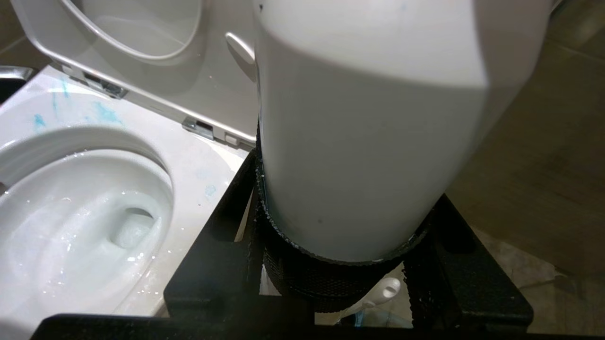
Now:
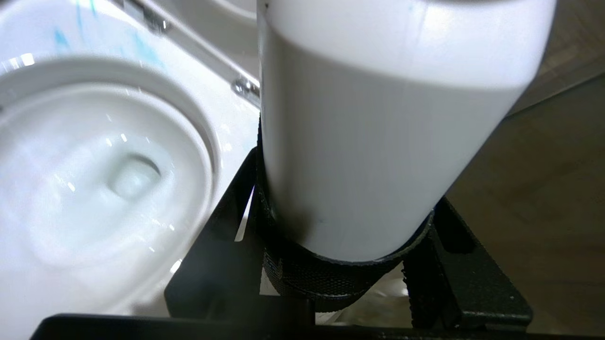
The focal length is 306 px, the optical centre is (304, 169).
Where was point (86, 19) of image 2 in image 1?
[59, 100]
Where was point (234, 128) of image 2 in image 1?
[187, 160]
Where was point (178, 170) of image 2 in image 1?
[163, 213]
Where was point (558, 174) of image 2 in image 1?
[587, 132]
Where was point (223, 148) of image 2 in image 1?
[177, 181]
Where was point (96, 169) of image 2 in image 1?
[97, 226]
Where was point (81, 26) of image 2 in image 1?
[55, 107]
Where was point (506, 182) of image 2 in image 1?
[533, 159]
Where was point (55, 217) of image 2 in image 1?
[61, 273]
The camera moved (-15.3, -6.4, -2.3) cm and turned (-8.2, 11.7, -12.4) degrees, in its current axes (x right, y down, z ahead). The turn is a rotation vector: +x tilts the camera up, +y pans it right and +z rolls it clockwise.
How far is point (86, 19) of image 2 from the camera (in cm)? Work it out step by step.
Match in image 1: (59, 100)
Lens distortion: small
Corrected for the turn = (59, 100) rotated by (8.2, -11.7, 12.4) degrees = (-54, -45)
Disparity in x = -54 − 86 = -140 px
Pixels from centre = -54 − 304 = -358 px
Depth = (focal length × move right − pixels from centre × move ahead) / disparity = (306 × (-15.3) − (-358) × (-2.3)) / (-140) = (-4681.8 − 823.4) / (-140) = -5505.2 / (-140) = 39.3 cm
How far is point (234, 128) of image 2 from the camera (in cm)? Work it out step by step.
Match in image 1: (187, 160)
Lens distortion: small
Corrected for the turn = (187, 160) rotated by (8.2, -11.7, 12.4) degrees = (115, 77)
Disparity in x = 115 − 234 = -119 px
Pixels from centre = 115 − 304 = -189 px
Depth = (focal length × move right − pixels from centre × move ahead) / disparity = (306 × (-15.3) − (-189) × (-2.3)) / (-119) = (-4681.8 − 434.7) / (-119) = -5116.5 / (-119) = 43.0 cm
